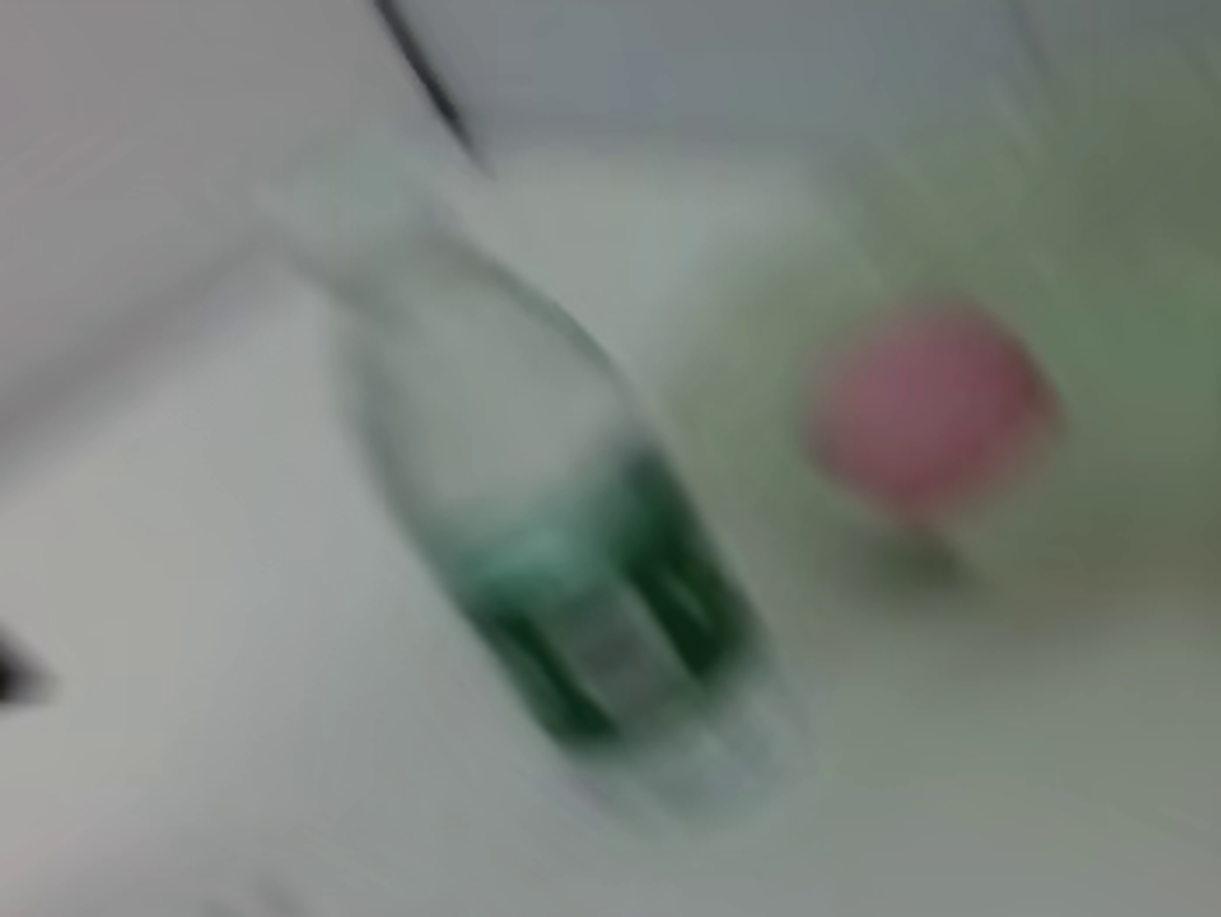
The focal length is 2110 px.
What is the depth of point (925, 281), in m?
0.640
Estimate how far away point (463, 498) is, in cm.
45.8
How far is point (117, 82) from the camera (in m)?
0.898
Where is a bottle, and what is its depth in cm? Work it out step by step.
Position in the image: (526, 474)
Opposite edges: (417, 546), (643, 419)
Apparent span = √((643 − 417)² + (546 − 419)²) = 259 px
Physical span ≈ 5.7 cm
Distance from the camera = focal length × physical span / apparent span = 2110 × 5.7 / 259 = 46.4 cm
